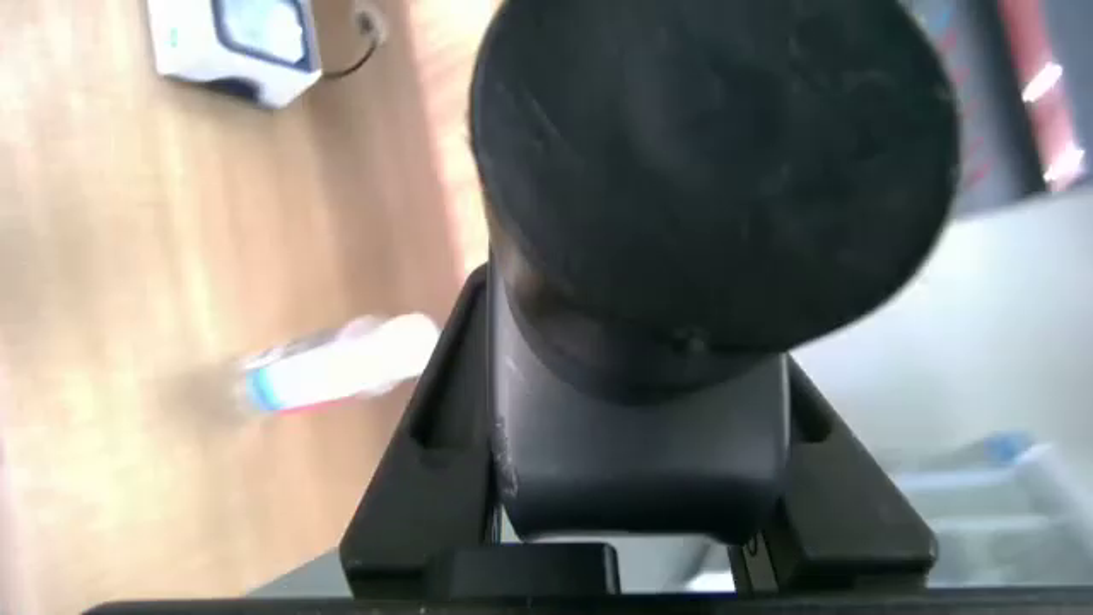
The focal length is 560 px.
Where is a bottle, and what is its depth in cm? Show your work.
Position in the image: (333, 368)
Endpoints: (336, 329), (348, 398)
Apparent size = √((348 - 336)² + (398 - 329)²) = 70 px
Real size ≈ 4.7 cm
Distance from the camera = focal length × real size / apparent size = 560 × 4.7 / 70 = 37.6 cm
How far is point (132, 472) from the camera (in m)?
0.394
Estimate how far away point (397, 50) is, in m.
0.773
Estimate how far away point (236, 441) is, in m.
0.461
